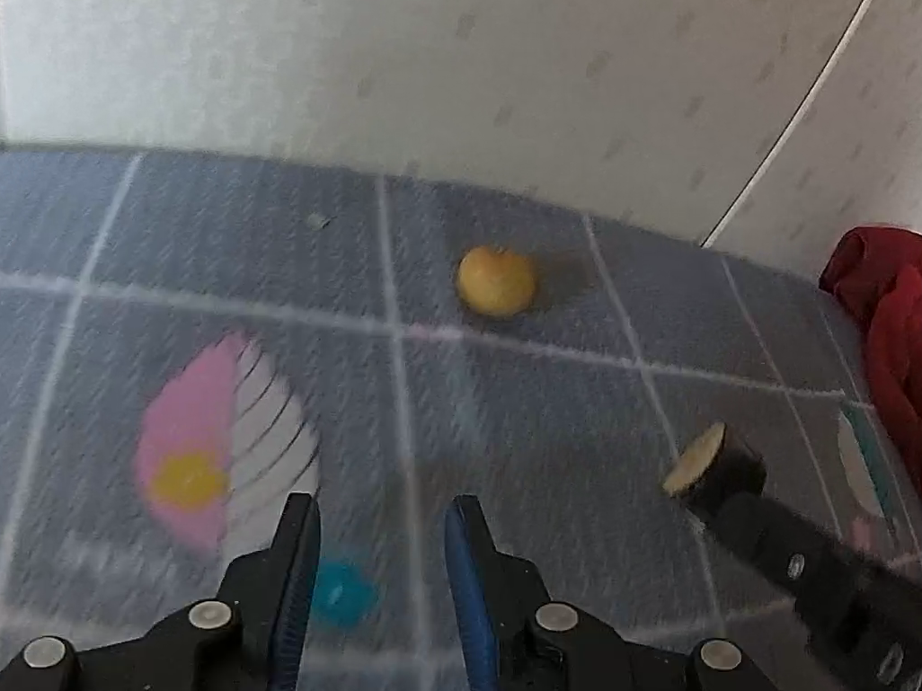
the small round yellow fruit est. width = 3.0 cm
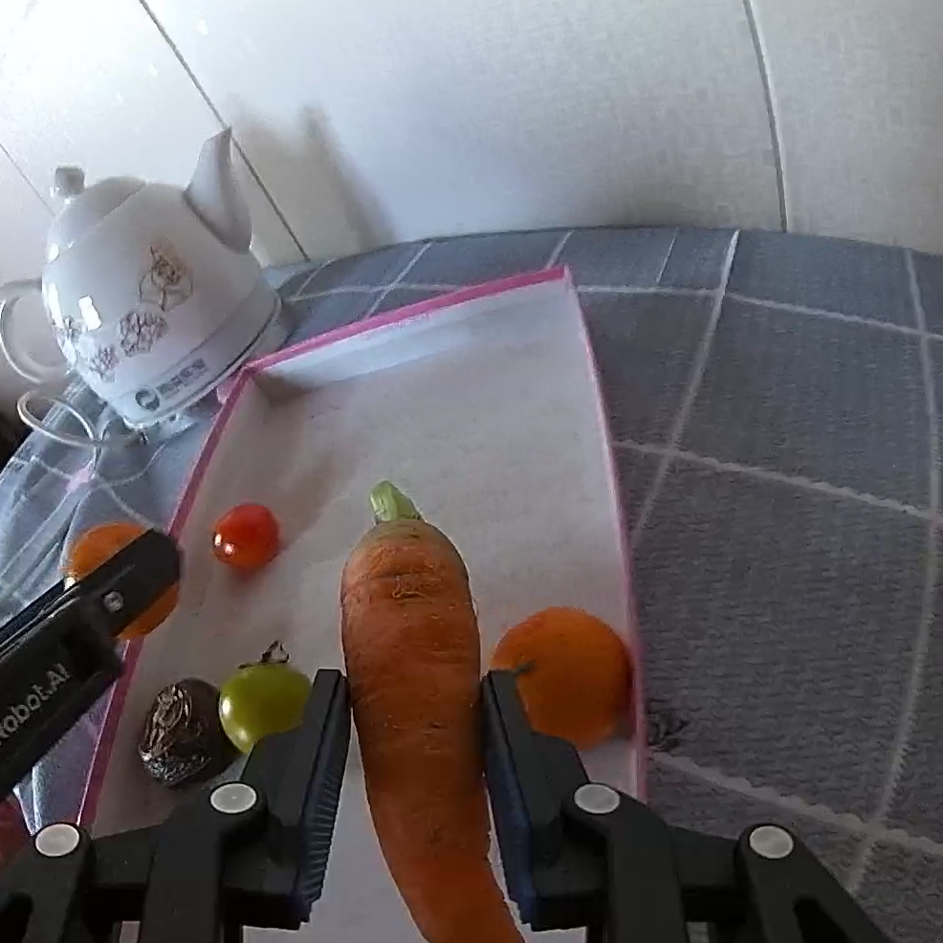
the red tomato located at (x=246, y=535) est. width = 3.2 cm
